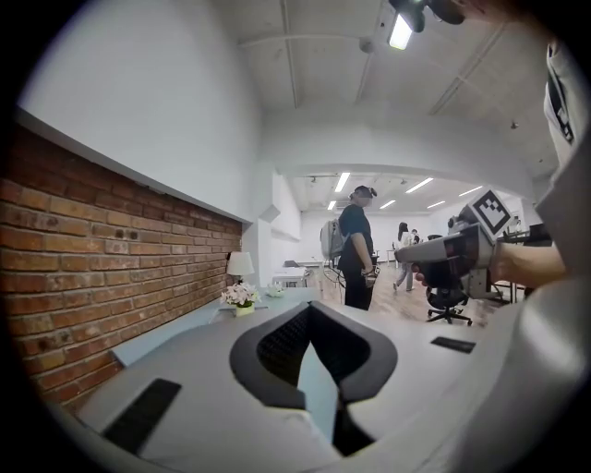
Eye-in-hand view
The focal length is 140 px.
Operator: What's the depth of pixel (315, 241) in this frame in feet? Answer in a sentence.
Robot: Pixel (315, 241) is at a depth of 16.7 feet.
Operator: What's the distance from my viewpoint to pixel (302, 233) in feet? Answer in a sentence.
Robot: The picture puts pixel (302, 233) at a depth of 16.9 feet.
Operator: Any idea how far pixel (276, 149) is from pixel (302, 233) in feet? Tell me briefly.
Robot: Straight-line distance, pixel (276, 149) to pixel (302, 233): 12.3 feet.
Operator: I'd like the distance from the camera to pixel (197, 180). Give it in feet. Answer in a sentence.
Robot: Seen from the camera, pixel (197, 180) lies at a depth of 2.1 feet.
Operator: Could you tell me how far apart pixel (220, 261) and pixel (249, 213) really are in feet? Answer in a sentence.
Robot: The segment joining pixel (220, 261) and pixel (249, 213) has a length of 1.8 feet.
